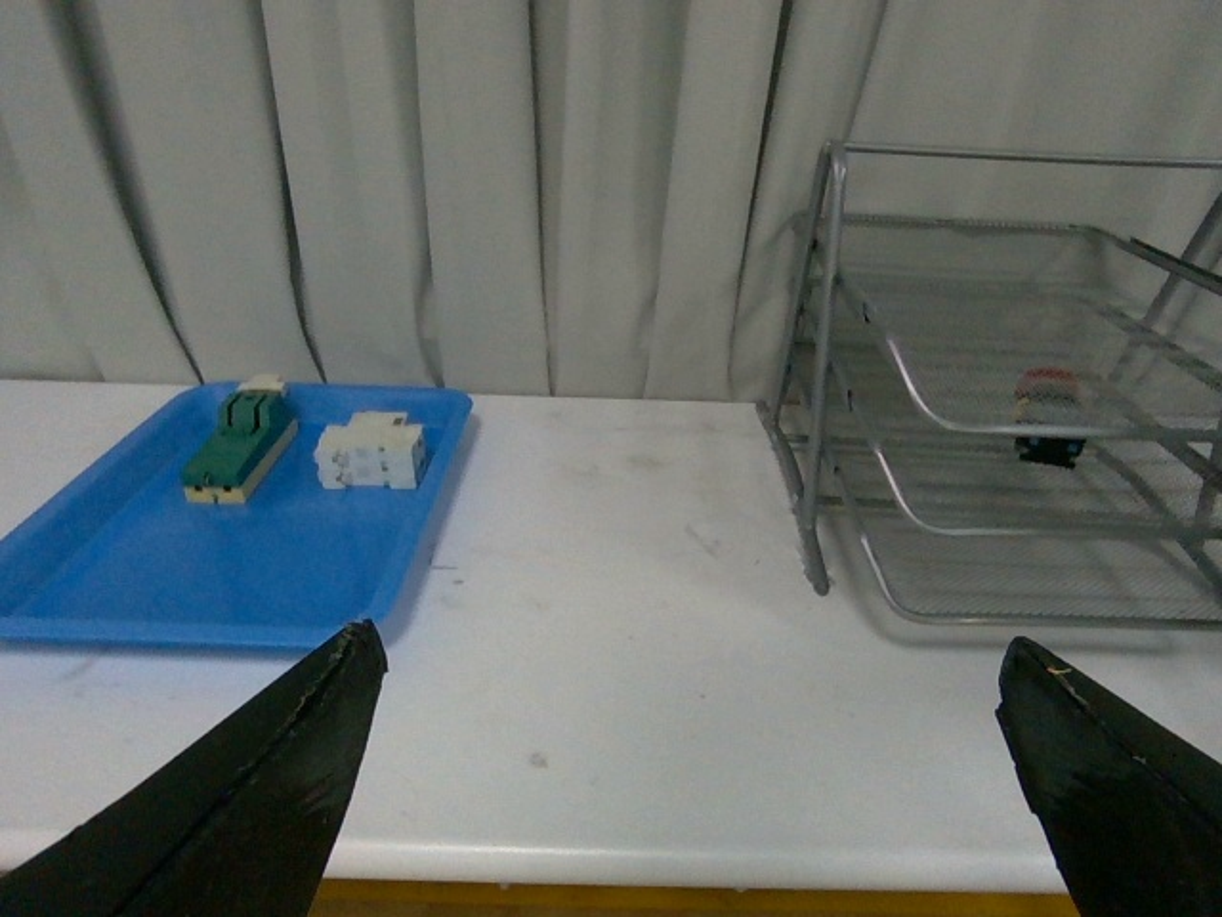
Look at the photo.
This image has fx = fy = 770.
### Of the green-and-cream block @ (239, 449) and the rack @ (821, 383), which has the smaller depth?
the rack

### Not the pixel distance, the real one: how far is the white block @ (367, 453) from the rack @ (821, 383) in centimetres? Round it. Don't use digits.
thirty-five centimetres

